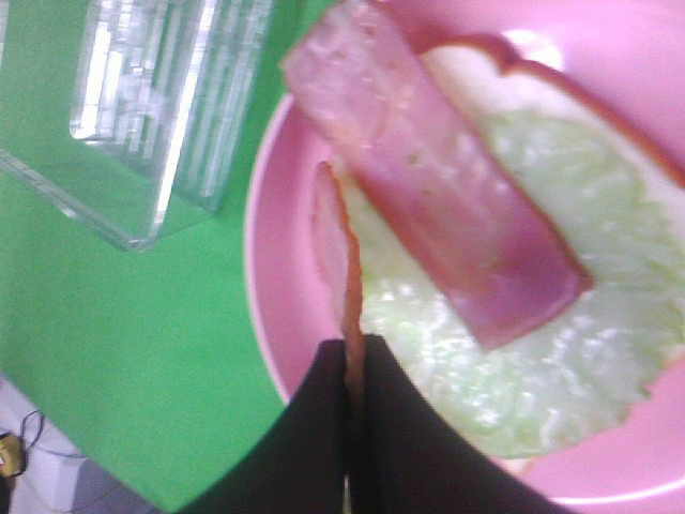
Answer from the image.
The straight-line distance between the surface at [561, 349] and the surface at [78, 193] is 21.5 centimeters.
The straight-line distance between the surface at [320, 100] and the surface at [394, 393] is 11.9 centimeters.
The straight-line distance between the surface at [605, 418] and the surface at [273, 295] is 12.5 centimeters.
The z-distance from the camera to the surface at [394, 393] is 9.1 centimeters.
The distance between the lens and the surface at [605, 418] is 16.4 centimeters.
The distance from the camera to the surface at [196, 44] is 23.5 centimeters.
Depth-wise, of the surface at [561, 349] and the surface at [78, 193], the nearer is the surface at [561, 349].
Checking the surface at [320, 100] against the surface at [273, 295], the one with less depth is the surface at [320, 100].
